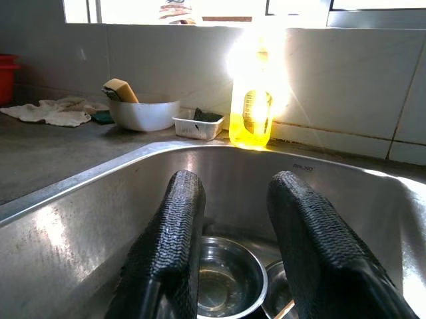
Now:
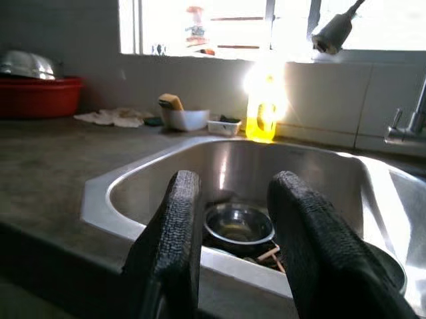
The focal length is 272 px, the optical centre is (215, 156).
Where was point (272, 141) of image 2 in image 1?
[266, 148]
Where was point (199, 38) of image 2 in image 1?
[177, 7]
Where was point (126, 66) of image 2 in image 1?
[74, 41]
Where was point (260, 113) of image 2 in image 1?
[248, 107]
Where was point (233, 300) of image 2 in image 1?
out of view
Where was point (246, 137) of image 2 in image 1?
[229, 143]
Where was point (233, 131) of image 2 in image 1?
[210, 133]
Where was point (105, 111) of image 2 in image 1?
[46, 102]
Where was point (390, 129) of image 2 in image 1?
out of view
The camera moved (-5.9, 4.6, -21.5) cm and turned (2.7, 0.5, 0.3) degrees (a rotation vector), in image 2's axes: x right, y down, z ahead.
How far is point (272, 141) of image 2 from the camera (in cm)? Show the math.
In image 1: (266, 148)
Lens distortion: small
Without the rotation = (266, 148) rotated by (-2.7, -0.5, -0.3) degrees = (264, 161)
Parallax in y = 161 - 141 = 20 px
Pixels from centre = 161 - 156 = 5 px
Depth = (focal length · move down - pixels from centre · move ahead) / parallax = (272 · 4.6 - 5 · (-21.5)) / 20 = (1251.2 - (-107.5)) / 20 = 1358.7 / 20 = 67.9 cm
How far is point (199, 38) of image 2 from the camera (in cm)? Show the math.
In image 1: (177, 7)
Lens distortion: small
Without the rotation = (177, 7) rotated by (-2.7, -0.5, -0.3) degrees = (175, 23)
Parallax in x = 175 - 199 = -24 px
Pixels from centre = 175 - 215 = -40 px
Depth = (focal length · move right - pixels from centre · move ahead) / parallax = (272 · (-5.9) - (-40) · (-21.5)) / (-24) = (-1604.8 - 860) / (-24) = -2464.8 / (-24) = 102.7 cm
